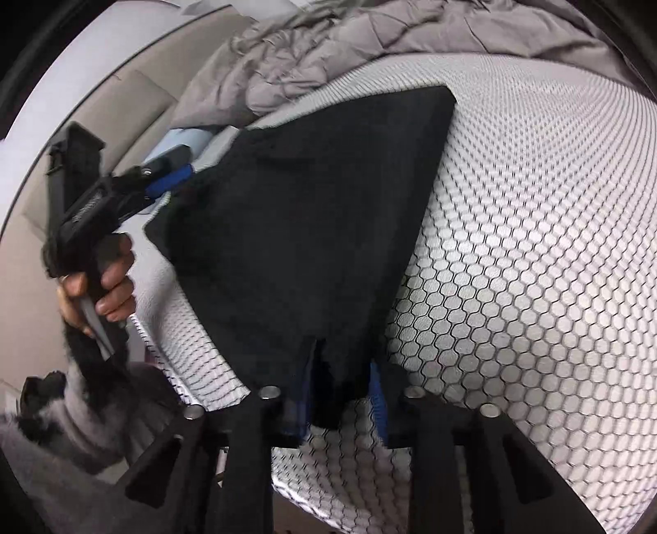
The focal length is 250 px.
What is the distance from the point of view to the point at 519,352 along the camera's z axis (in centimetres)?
10.6

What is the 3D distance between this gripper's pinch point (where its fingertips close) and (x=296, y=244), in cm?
8.0

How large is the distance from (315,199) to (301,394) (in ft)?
0.476

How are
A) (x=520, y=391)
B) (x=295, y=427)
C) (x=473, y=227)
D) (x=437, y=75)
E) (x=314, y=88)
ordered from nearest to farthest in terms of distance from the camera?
(x=295, y=427) → (x=520, y=391) → (x=473, y=227) → (x=437, y=75) → (x=314, y=88)

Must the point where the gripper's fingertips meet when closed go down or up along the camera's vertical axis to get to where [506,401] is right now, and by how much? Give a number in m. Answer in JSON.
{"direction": "down", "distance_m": 0.026}

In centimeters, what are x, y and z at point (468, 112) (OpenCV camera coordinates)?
(14.2, -17.9, 19.8)

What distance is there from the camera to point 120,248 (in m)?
0.155

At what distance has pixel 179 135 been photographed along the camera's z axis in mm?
683

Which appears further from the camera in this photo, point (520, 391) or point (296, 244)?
point (296, 244)

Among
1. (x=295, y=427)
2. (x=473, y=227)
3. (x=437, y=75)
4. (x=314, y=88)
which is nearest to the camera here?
(x=295, y=427)

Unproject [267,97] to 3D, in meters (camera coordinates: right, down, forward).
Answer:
(-0.172, -0.465, 0.501)

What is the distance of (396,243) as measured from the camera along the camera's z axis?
145 millimetres

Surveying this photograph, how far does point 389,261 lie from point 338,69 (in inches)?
22.49

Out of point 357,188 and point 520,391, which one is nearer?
point 520,391

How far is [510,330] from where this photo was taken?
0.374ft

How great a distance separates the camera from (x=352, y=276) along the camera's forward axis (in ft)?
0.471

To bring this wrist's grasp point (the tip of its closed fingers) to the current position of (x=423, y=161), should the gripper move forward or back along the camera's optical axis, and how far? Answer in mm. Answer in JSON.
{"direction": "forward", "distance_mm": 33}

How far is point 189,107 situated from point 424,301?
3.119 ft

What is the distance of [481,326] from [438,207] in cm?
9.2

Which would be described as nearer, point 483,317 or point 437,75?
point 483,317

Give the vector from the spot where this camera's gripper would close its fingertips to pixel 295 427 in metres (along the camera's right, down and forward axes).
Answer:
(-0.013, 0.007, -0.063)

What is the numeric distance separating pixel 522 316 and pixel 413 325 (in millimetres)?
67

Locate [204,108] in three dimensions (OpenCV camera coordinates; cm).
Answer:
(-42.6, -56.3, 60.1)

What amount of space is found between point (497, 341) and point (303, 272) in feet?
0.405

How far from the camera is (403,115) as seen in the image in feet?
0.607

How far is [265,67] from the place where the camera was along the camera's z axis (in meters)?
0.501

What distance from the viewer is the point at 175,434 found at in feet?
0.174
